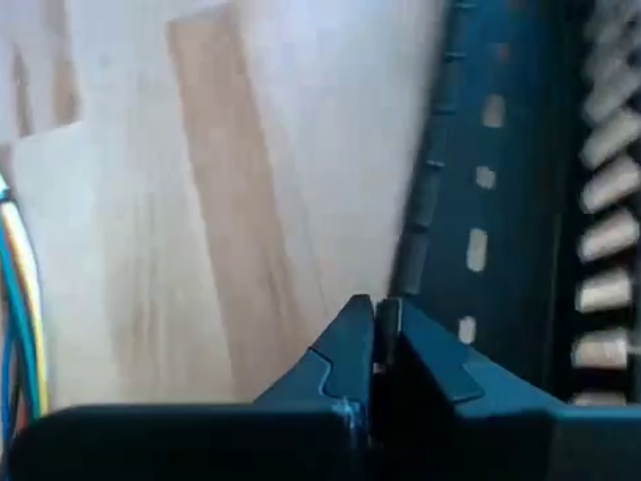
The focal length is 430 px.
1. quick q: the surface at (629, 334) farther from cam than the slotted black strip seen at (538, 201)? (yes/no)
no
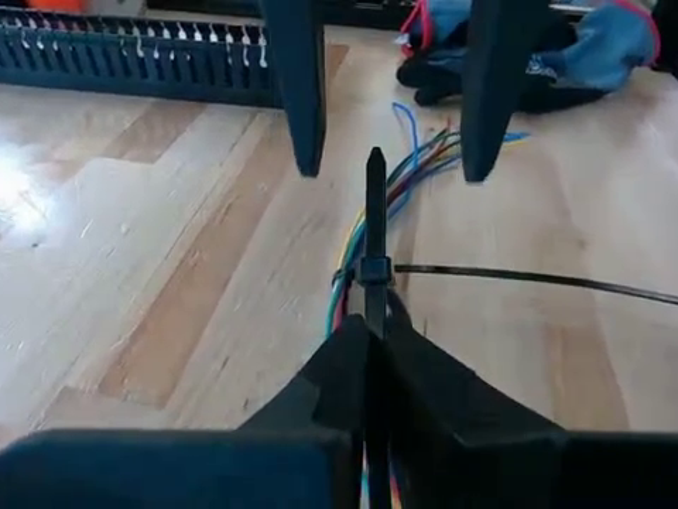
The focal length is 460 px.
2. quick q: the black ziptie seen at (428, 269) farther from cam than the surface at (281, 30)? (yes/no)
yes
